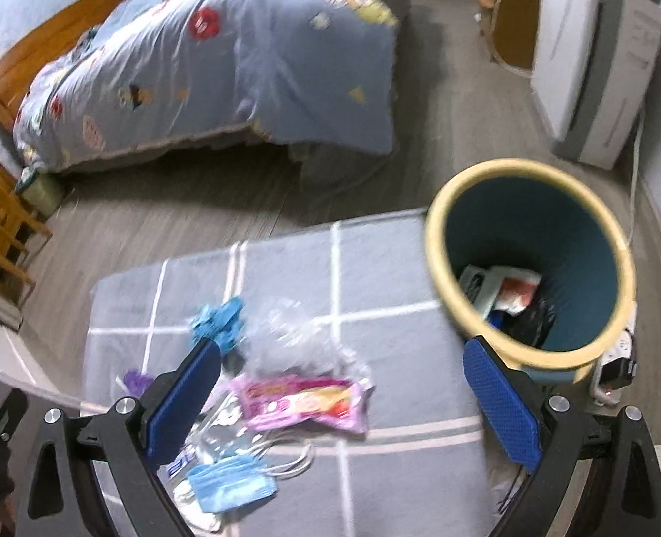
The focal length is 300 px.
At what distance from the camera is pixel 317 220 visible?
66.3 cm

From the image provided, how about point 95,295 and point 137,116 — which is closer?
point 95,295

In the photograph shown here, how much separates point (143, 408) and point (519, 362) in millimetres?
257

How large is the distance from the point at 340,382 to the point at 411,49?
1.403m

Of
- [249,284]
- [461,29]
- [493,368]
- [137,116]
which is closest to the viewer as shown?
[493,368]

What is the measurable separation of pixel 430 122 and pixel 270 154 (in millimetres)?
473

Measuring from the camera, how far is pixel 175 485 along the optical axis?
0.745 feet

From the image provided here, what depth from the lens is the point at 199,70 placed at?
0.465 meters

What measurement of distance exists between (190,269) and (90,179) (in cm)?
129.8

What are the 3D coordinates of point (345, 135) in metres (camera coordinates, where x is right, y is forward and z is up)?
(0.025, 0.495, 0.233)

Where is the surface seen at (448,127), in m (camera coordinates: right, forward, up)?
(0.333, 0.748, 0.400)

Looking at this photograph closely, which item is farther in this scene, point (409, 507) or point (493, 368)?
point (409, 507)

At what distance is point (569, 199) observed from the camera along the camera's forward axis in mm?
290

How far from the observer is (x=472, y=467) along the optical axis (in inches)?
7.85

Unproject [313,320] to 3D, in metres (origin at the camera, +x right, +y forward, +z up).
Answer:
(-0.017, 0.304, -0.053)

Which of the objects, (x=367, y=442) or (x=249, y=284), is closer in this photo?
(x=367, y=442)

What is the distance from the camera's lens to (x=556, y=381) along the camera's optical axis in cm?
19.7

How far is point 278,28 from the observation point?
1.208ft

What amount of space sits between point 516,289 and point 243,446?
447mm

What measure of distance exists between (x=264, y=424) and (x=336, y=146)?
52.5 cm

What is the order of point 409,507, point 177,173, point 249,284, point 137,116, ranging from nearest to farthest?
point 409,507
point 249,284
point 137,116
point 177,173

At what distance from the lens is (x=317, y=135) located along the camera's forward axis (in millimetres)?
501

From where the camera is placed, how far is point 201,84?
19.27 inches
